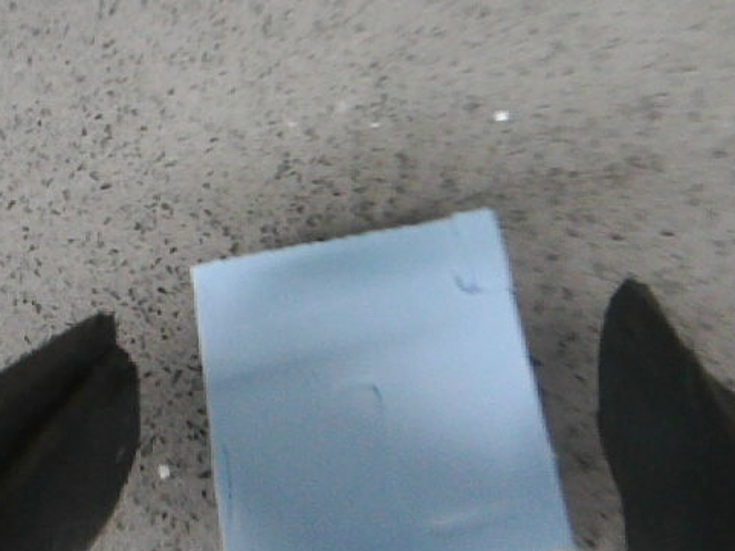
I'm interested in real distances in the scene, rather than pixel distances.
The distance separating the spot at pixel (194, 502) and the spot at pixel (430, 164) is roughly 11 centimeters.
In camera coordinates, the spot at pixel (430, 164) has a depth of 21 centimeters.
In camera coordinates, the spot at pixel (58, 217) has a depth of 21 centimeters.
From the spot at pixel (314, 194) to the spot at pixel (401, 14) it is 6 centimeters.
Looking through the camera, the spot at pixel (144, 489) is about 19 centimeters away.
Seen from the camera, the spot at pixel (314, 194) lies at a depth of 21 centimeters.
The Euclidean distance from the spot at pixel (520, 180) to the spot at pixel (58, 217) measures 13 centimeters.
